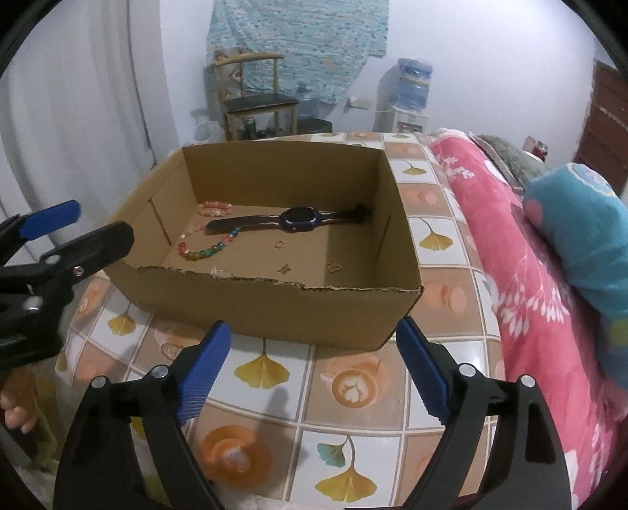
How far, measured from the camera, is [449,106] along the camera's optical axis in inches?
52.61

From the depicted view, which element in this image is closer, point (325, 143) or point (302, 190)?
point (325, 143)

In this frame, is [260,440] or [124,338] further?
[124,338]

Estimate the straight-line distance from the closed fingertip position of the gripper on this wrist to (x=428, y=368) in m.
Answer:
0.07

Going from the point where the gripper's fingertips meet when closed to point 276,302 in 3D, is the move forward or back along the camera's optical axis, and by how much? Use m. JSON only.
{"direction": "forward", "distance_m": 0.039}

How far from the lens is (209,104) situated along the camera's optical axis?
5.053ft

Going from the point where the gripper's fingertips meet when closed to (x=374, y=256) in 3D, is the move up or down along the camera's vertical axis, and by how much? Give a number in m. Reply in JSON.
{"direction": "up", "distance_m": 0.041}

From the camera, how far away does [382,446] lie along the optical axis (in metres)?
0.16

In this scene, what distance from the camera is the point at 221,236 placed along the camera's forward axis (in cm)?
33.0

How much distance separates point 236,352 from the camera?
22.6cm

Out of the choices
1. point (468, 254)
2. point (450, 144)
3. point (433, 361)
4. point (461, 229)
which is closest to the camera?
point (433, 361)

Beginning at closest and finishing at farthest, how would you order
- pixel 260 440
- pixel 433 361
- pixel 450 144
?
pixel 433 361 → pixel 260 440 → pixel 450 144

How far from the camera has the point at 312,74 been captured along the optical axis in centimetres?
140.5

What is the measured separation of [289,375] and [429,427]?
0.490 feet

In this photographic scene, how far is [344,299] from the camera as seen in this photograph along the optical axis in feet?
0.51

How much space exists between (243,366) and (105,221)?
1462 mm

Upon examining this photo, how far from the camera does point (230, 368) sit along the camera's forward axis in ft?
0.70

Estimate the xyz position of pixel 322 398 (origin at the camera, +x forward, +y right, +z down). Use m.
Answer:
(0.198, 0.010, 0.129)

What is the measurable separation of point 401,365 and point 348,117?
6.220 ft

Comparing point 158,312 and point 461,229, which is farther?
point 461,229

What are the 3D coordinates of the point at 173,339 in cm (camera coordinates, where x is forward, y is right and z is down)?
(22.8, -15.4, 9.0)

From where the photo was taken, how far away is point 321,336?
210 mm

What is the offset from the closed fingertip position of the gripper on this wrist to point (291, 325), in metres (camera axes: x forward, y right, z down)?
(0.069, -0.018, 0.019)

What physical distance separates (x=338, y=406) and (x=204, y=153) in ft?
1.21

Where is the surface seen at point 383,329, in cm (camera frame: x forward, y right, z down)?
(19.0, 6.0, 5.8)

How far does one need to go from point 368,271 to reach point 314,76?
1.78 meters

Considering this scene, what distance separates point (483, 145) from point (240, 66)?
1643 millimetres
